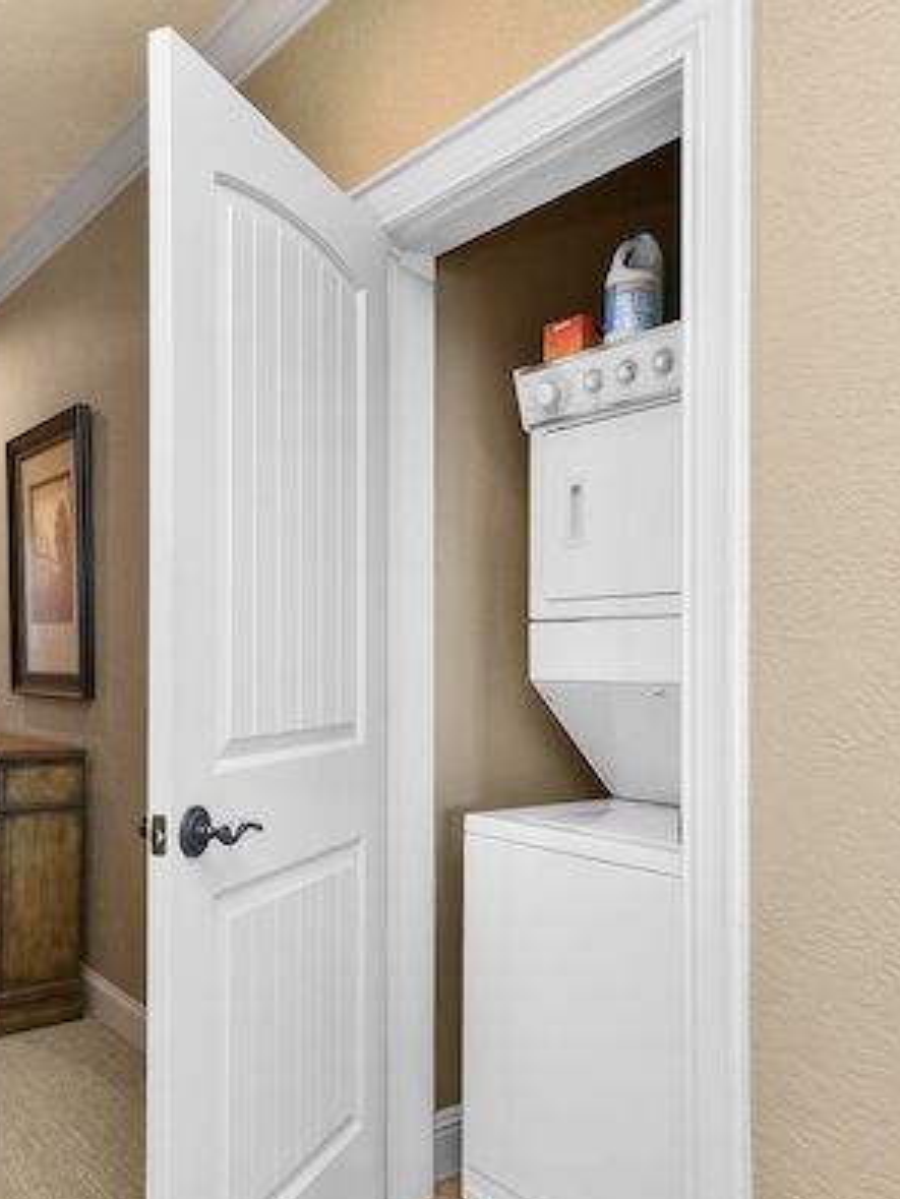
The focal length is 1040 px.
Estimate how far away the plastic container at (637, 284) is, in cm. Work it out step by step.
Endpoints: (637, 233), (634, 335)
Actual size: about 19.4 cm
Size in the image = sqrt((637 - 634)^2 + (335 - 233)^2) = 102 px
Distance = focal length * actual size / size in the image = 1040 * 19.4 / 102 = 197.8 cm
